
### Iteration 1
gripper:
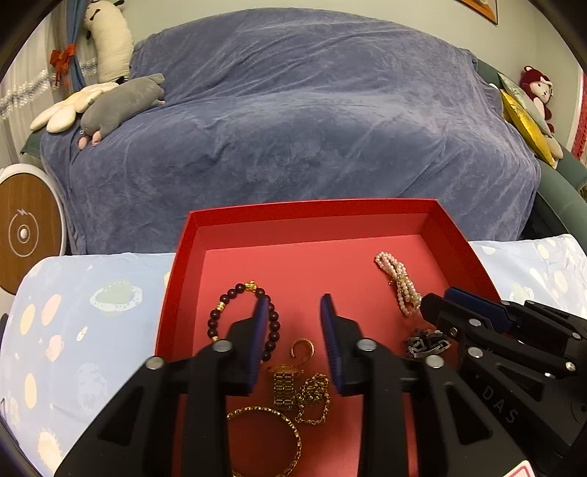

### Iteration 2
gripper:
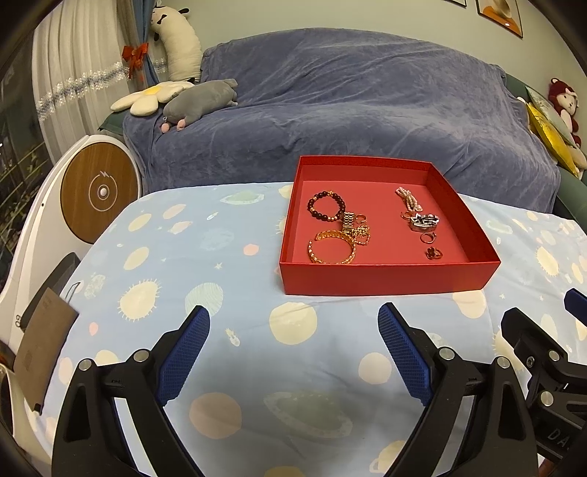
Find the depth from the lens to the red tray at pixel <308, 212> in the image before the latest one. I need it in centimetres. 19.6 cm
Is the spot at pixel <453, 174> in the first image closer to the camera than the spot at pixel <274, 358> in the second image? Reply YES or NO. NO
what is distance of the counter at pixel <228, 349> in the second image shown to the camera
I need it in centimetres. 19.1 cm
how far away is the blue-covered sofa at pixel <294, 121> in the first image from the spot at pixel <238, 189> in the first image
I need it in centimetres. 24.6 cm
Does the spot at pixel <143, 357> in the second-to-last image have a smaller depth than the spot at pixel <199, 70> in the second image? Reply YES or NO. YES
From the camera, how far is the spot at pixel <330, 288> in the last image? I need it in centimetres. 21.5 cm
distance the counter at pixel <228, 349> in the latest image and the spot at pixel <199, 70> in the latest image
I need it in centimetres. 174.5 cm
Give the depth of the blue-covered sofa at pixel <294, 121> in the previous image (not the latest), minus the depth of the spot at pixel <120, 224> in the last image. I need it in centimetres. 17.2 cm
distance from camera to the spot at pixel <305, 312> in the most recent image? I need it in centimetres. 21.4 cm
